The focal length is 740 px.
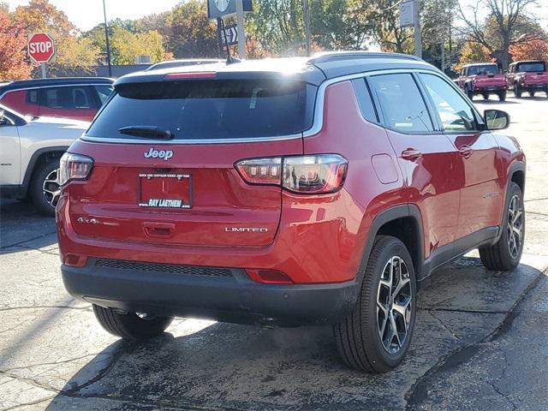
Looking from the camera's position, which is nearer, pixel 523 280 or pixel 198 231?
pixel 198 231

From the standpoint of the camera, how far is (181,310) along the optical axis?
381cm

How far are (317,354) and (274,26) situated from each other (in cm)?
5593

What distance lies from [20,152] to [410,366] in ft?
21.4

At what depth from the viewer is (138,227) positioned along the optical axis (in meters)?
3.83

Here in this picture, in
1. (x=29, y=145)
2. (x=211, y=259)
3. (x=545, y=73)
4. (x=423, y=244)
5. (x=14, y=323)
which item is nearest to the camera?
(x=211, y=259)

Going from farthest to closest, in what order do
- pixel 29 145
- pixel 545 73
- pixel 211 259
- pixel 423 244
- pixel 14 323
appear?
pixel 545 73
pixel 29 145
pixel 14 323
pixel 423 244
pixel 211 259

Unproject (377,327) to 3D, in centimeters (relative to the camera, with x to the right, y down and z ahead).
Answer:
(56, 66, 398)

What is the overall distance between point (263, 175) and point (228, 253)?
1.37 feet

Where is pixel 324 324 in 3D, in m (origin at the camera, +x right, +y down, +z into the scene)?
(0.25, 0.61, 3.75)

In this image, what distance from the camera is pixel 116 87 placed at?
14.2 feet

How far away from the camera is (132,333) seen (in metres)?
4.74

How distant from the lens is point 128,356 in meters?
4.64

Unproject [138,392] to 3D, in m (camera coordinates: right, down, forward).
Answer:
(-0.75, 1.03, 4.08)

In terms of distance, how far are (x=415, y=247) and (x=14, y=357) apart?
8.57 feet

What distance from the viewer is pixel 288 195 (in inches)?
140

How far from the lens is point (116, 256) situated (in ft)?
12.8

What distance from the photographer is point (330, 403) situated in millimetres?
3826

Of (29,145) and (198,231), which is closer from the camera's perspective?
(198,231)

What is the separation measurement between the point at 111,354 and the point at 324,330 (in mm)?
1391

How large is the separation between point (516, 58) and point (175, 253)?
67.7 metres

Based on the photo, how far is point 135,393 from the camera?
4074 millimetres

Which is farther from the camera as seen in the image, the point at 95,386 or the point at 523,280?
the point at 523,280
